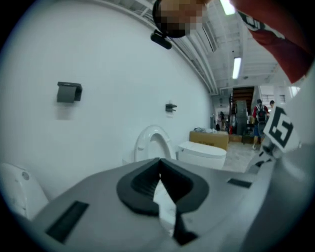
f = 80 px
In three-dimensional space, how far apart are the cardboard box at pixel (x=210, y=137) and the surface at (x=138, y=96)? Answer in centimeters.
132.6 centimetres

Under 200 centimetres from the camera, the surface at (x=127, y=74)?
Yes

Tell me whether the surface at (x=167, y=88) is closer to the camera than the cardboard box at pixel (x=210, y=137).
Yes

